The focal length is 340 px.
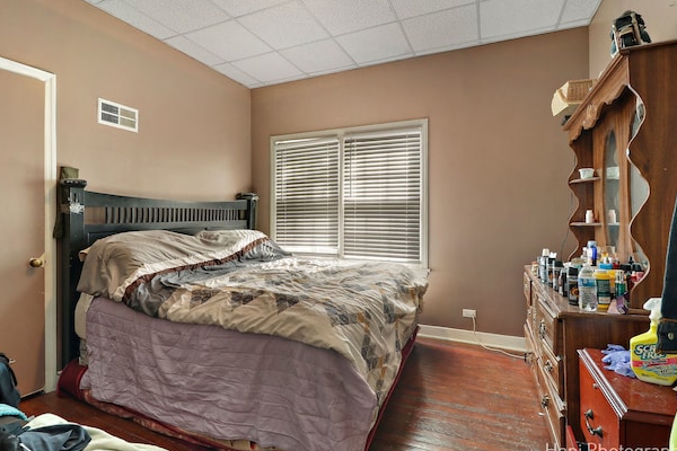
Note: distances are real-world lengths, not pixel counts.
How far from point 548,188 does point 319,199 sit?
2279 mm

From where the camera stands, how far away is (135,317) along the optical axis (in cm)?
192

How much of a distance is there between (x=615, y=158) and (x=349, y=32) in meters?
2.20

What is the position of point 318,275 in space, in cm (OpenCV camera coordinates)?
(-14, 36, 249)

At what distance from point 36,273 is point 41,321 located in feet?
1.07

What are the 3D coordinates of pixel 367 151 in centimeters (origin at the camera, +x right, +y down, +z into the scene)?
(31, -80, 372)

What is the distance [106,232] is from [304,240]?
2.03 metres

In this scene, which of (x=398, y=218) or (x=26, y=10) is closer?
(x=26, y=10)

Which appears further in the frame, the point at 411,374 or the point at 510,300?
the point at 510,300

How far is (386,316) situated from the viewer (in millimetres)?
1925

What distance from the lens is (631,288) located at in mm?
1524

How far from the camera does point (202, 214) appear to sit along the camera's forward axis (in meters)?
3.48

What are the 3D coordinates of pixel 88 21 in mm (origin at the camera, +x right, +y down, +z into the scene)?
(-1877, -1529, 2522)

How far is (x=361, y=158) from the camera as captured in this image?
375 centimetres

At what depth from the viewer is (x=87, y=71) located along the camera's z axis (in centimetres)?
253

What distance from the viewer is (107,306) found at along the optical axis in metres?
2.07

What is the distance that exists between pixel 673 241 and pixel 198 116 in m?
3.72

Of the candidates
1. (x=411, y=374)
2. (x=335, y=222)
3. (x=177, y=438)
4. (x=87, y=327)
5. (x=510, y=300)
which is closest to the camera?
(x=177, y=438)

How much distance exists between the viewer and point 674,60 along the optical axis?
4.54 feet

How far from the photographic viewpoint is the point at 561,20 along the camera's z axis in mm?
2821

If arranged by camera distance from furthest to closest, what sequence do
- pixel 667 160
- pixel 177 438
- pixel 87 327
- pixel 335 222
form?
pixel 335 222 > pixel 87 327 > pixel 177 438 > pixel 667 160

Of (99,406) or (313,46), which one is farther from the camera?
(313,46)

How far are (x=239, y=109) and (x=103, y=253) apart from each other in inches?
98.0
